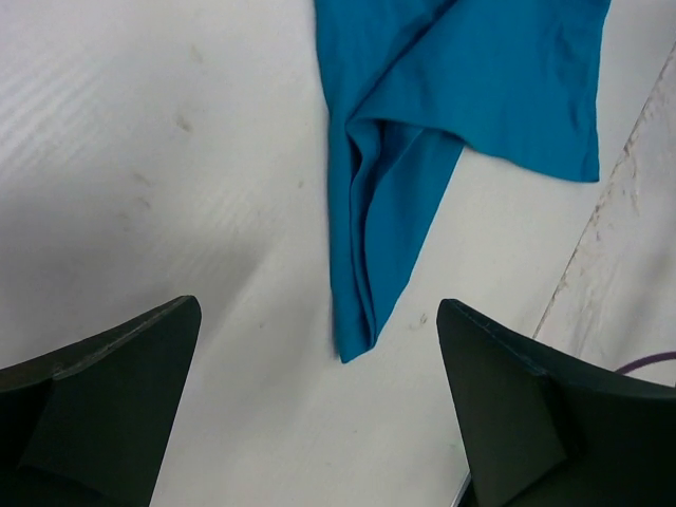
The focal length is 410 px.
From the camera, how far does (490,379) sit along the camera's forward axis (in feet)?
0.333

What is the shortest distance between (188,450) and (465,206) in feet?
0.751

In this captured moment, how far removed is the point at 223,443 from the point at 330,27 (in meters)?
0.218

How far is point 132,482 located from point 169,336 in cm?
3.9

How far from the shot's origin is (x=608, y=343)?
0.473 metres

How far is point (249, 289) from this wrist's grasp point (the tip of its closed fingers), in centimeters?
6.8

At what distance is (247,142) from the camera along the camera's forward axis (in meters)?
0.195

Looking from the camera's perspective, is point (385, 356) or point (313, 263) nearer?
point (313, 263)

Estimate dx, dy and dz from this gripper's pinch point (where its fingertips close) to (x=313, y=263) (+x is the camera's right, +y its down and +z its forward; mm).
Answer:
(-6, -15, 76)

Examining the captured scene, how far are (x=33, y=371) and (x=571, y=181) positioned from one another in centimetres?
41.1

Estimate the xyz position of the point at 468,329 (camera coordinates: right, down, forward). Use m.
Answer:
(0.039, 0.020, 0.118)

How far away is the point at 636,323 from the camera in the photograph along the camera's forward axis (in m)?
0.510

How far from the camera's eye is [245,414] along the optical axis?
215 millimetres

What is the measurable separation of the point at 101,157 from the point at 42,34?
0.148 feet

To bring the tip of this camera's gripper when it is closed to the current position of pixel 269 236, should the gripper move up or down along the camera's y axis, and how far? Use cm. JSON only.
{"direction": "up", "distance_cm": 2.9}

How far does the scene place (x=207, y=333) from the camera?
0.197 m

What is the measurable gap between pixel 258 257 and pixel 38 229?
0.299 ft

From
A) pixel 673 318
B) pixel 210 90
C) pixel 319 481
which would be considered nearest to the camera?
pixel 210 90

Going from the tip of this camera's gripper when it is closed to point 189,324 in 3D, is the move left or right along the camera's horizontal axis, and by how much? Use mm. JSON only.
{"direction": "left", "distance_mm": 44}

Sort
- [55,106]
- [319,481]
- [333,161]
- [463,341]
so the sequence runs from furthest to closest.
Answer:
[319,481], [333,161], [55,106], [463,341]

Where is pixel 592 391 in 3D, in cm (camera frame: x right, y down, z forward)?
(4.2, 2.1, 6.6)

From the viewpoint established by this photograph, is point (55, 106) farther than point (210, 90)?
No

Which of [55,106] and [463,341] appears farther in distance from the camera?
[55,106]

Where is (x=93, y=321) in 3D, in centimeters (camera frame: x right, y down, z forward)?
(-9.9, 2.5, 16.9)

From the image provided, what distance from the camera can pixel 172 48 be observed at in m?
0.171

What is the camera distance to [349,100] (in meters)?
0.218

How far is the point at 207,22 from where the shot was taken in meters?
0.177
